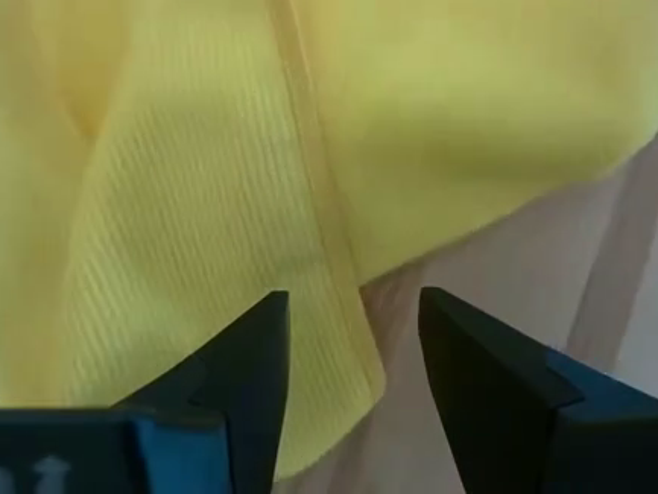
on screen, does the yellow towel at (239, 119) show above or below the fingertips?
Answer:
Above
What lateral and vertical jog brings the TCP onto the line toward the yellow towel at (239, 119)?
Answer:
Left by 2.6 cm, up by 3.9 cm
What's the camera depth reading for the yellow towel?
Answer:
11.6 cm
